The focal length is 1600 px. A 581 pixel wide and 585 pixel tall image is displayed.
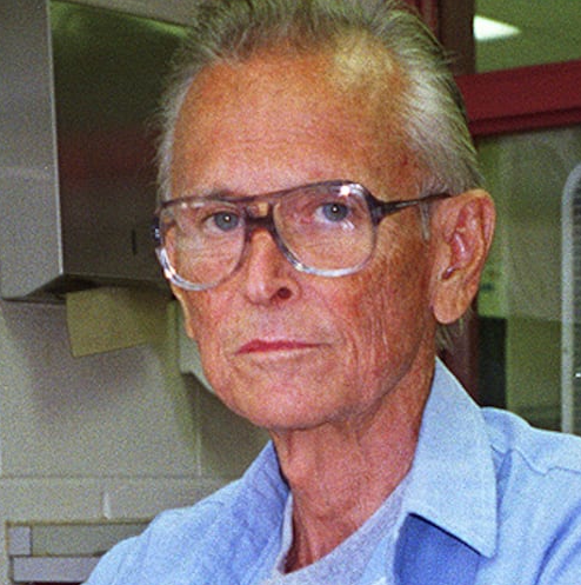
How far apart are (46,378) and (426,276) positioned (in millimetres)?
1309

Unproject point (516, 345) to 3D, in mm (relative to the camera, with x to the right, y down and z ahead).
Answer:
(370, 86, 2604)

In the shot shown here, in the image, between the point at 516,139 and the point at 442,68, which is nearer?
the point at 442,68

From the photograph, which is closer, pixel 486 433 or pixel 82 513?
pixel 486 433

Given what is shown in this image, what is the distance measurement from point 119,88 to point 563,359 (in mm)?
839

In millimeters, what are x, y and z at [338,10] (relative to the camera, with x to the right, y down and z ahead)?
(40, -237, 1344)

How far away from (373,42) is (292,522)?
1.38 feet

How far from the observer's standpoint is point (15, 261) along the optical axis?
2.45 meters

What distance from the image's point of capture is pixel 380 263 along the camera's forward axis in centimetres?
128

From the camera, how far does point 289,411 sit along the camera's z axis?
4.10 ft

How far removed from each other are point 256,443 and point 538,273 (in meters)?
0.65

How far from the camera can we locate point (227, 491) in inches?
57.9

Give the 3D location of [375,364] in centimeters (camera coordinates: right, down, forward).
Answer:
(7, 6, 128)

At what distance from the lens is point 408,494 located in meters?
1.23

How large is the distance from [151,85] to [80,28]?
18 centimetres

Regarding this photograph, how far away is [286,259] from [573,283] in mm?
1319

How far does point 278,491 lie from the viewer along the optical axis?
56.2 inches

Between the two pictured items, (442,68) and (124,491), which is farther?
(124,491)

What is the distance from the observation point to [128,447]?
267 cm

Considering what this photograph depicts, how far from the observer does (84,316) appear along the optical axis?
257 centimetres

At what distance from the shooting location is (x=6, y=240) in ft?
8.05
